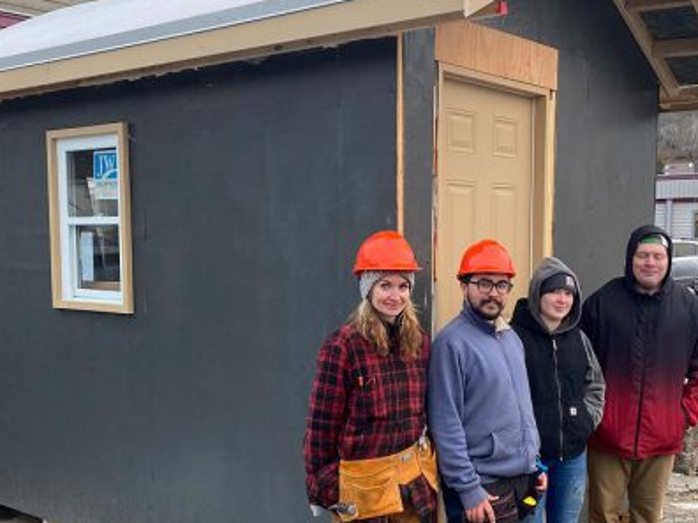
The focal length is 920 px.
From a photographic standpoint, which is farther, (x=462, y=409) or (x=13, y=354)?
(x=13, y=354)

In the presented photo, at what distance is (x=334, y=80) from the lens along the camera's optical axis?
3993 millimetres

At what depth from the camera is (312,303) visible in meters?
4.11

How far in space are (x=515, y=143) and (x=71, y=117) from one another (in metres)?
2.45

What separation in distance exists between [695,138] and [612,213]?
75292 mm

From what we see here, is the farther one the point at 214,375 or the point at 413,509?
the point at 214,375

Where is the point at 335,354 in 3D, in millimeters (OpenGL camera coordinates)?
(-48, -343, -3354)

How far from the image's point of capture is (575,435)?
3878 mm

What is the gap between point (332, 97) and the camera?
158 inches

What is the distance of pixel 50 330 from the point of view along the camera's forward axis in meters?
5.46

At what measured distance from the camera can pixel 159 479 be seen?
4877 mm

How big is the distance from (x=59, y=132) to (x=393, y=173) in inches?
92.8

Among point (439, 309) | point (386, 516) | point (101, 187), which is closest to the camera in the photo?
point (386, 516)

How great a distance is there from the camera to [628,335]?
13.9 ft

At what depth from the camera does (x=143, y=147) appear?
191 inches

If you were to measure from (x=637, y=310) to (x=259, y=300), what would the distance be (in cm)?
177

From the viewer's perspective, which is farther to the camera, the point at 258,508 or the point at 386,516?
the point at 258,508

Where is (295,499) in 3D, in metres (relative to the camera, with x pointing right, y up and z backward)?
(-0.25, -1.10, -4.20)

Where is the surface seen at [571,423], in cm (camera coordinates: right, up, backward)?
(95, -69, -386)

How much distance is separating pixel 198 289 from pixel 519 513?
6.52 feet

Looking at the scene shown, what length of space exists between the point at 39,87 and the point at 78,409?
1812mm

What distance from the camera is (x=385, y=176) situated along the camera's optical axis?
381 centimetres

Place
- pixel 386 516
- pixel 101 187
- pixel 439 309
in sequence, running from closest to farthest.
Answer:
pixel 386 516, pixel 439 309, pixel 101 187
